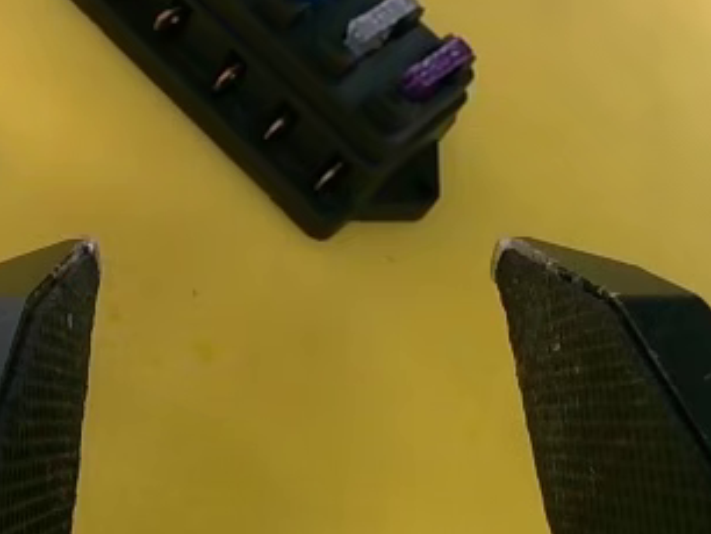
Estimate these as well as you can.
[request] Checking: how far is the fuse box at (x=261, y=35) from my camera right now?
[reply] The fuse box at (x=261, y=35) appears at a camera distance of 7.4 in.
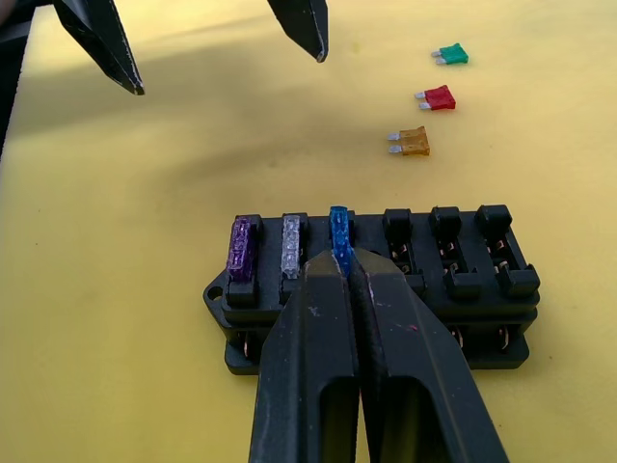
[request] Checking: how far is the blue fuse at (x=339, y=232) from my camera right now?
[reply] The blue fuse at (x=339, y=232) appears at a camera distance of 4.5 in.
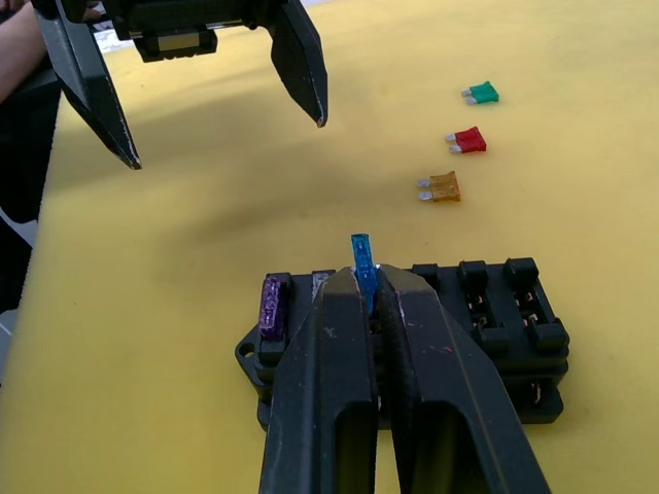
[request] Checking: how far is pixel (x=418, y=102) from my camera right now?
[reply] Pixel (x=418, y=102) appears at a camera distance of 9.9 in.
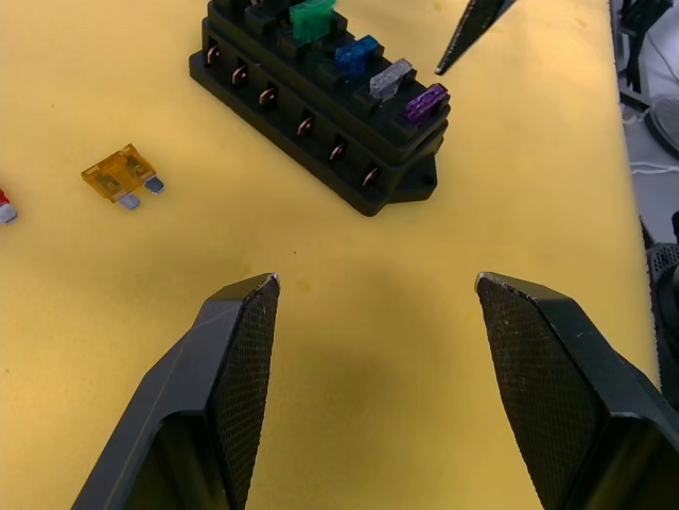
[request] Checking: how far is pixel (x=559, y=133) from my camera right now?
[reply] Pixel (x=559, y=133) appears at a camera distance of 8.4 in.
